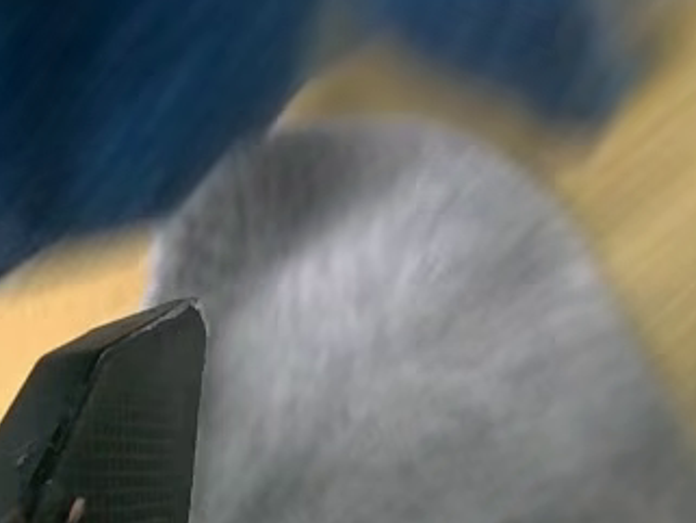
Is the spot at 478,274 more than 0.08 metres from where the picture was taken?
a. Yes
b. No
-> a.
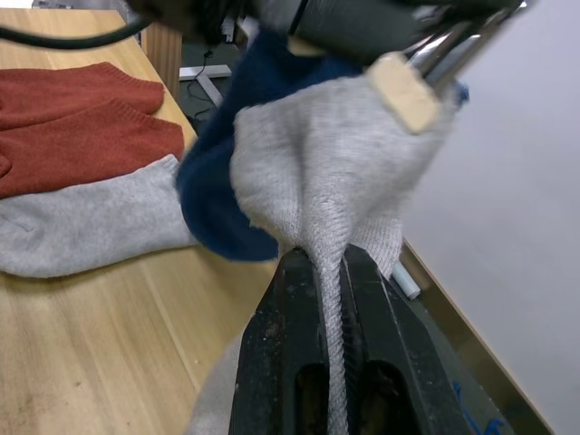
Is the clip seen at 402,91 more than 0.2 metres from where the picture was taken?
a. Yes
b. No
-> b.
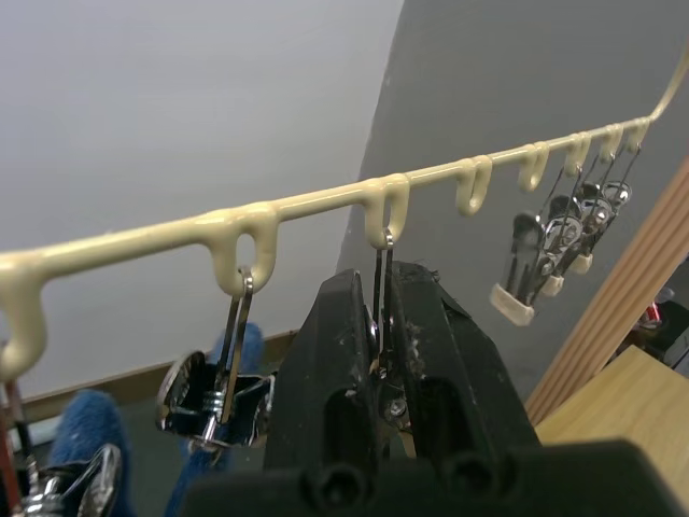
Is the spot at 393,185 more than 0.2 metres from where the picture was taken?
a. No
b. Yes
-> a.
